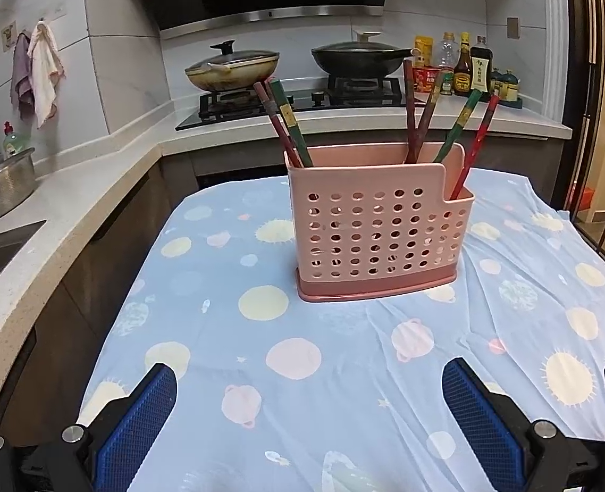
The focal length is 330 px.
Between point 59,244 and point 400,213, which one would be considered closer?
point 400,213

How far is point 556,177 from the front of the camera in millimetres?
914

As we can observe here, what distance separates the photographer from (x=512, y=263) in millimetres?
358

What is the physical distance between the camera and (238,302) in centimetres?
34.5

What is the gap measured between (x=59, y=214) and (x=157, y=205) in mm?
322

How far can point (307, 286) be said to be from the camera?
33.6 cm

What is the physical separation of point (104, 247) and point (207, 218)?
0.708 ft

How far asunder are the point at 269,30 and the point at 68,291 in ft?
3.909

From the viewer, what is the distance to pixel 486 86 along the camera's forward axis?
0.992 meters

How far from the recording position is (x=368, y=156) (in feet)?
1.041

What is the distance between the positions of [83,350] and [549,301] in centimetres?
65.6

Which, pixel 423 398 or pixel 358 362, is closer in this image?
pixel 423 398

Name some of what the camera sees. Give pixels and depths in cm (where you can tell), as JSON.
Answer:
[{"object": "pink perforated utensil basket", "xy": [380, 230], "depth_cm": 29.5}, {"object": "steel bowl", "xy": [0, 184]}]

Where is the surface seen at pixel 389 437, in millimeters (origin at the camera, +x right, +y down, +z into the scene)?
(65, 143, 209)

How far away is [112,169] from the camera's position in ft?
2.104

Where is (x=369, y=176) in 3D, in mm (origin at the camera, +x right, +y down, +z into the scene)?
(54, -57, 261)

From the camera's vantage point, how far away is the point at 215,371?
27.2 centimetres

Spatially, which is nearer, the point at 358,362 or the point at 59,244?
the point at 358,362
